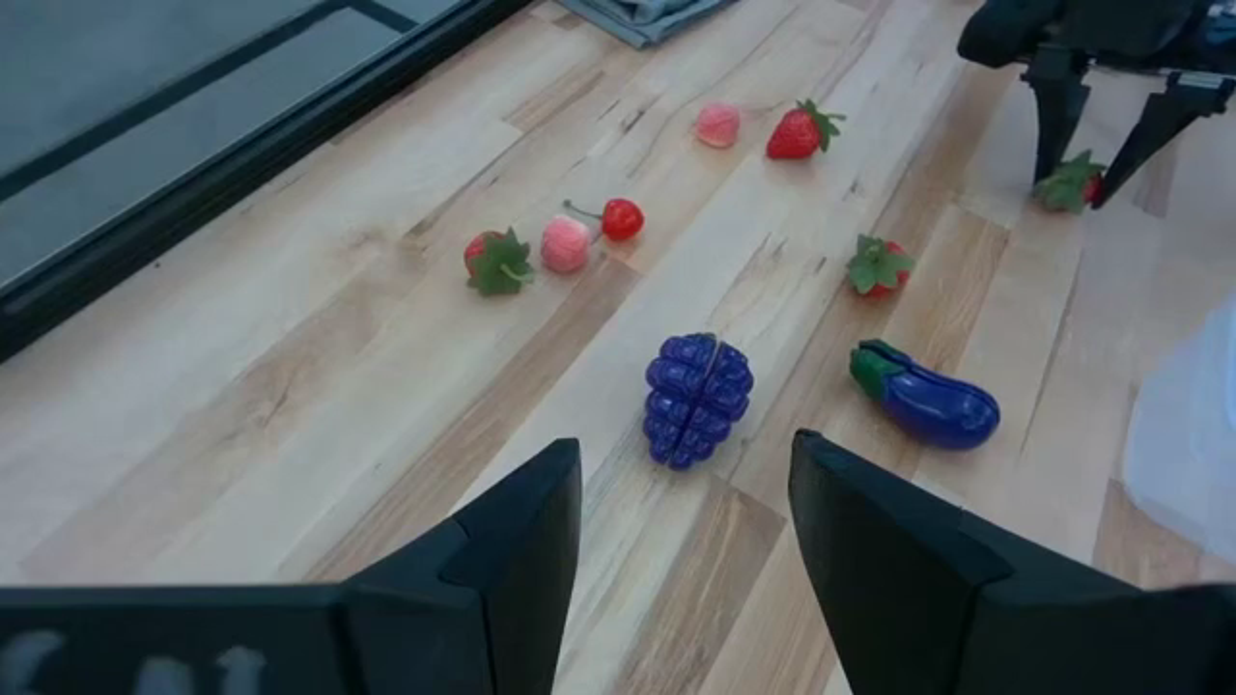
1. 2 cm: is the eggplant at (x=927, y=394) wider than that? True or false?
true
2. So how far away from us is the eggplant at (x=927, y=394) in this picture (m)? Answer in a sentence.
The eggplant at (x=927, y=394) lies at roughly 0.304 m from the camera.
